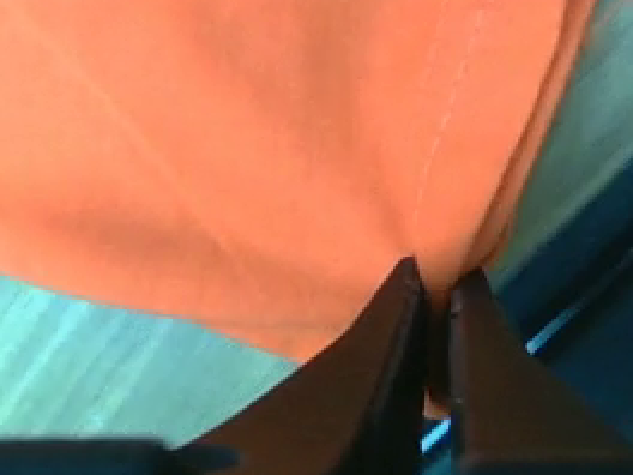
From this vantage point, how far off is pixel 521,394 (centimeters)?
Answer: 9.2 cm.
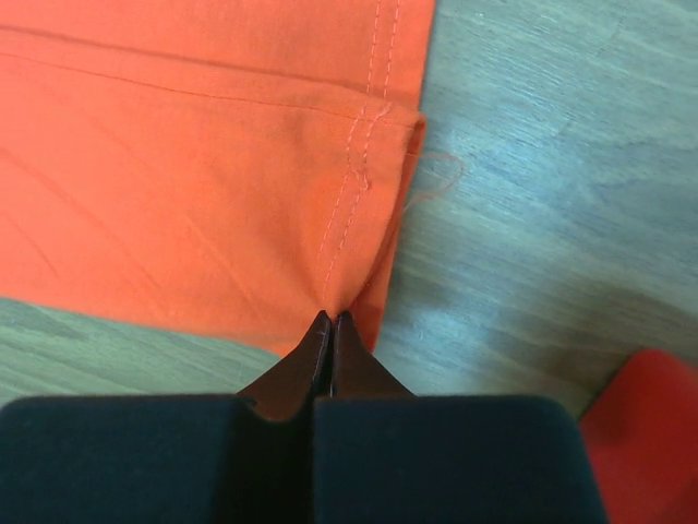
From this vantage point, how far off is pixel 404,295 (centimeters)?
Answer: 16.4 cm.
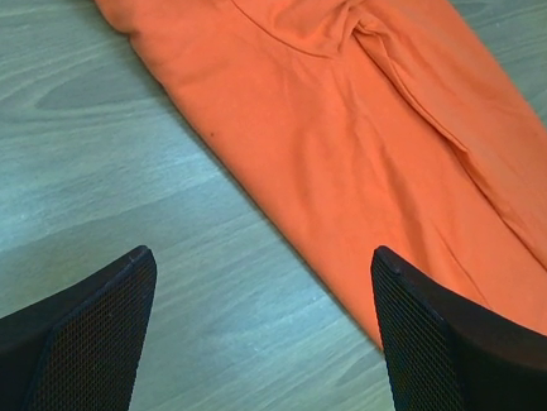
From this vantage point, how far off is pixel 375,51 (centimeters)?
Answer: 34.7 cm.
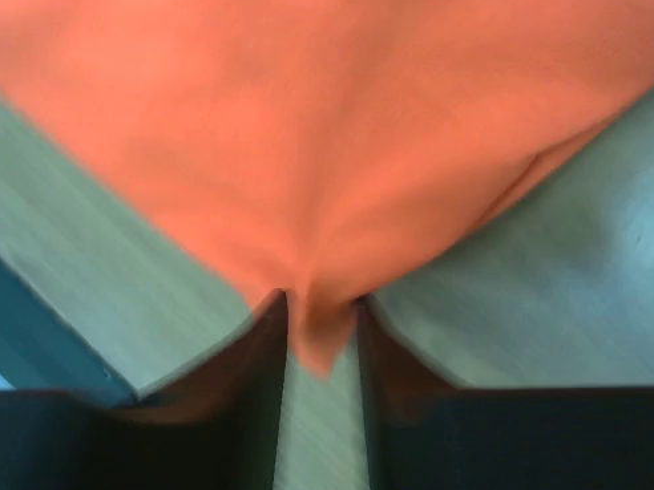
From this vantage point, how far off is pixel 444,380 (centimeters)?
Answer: 8.8 cm.
